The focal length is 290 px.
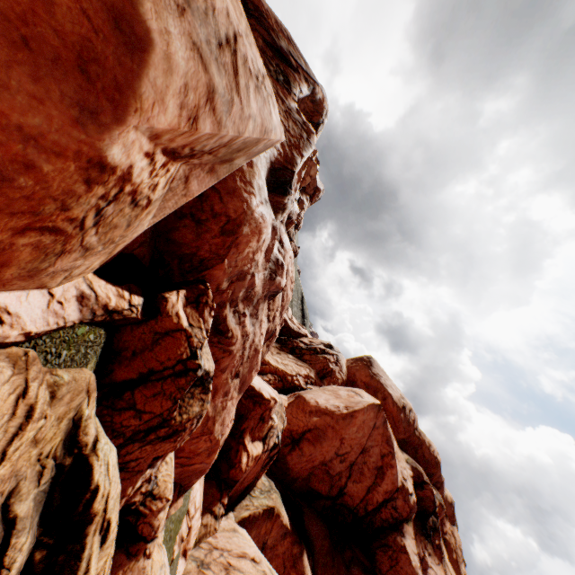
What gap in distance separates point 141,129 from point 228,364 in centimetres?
517

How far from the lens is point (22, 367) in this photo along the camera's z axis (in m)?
2.18

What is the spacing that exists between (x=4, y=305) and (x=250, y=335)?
4662mm

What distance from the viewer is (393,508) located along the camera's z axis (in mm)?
30875

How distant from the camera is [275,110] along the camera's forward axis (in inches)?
116

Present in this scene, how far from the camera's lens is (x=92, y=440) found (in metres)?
2.69

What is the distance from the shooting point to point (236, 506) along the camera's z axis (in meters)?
17.4

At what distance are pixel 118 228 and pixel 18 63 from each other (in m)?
1.39

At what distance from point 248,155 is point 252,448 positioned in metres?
16.7

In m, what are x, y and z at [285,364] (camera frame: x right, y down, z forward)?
(-0.31, 10.46, 39.16)

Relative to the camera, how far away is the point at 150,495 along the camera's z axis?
4602 mm

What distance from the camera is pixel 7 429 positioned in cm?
196

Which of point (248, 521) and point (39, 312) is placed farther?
point (248, 521)

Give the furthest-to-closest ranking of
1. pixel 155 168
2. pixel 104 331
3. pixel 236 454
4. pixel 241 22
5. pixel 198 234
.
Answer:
pixel 236 454 > pixel 198 234 > pixel 104 331 > pixel 241 22 > pixel 155 168

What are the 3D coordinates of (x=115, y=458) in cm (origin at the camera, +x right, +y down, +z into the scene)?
(-177, 176, 295)

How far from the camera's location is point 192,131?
6.07 ft

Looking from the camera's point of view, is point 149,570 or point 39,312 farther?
point 149,570

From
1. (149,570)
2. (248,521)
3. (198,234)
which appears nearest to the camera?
(198,234)

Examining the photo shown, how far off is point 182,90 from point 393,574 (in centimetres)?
3982

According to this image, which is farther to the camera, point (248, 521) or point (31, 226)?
point (248, 521)

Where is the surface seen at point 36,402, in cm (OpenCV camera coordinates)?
(-193, 88, 221)

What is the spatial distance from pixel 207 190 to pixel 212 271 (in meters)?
1.22

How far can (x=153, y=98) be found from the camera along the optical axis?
4.84ft
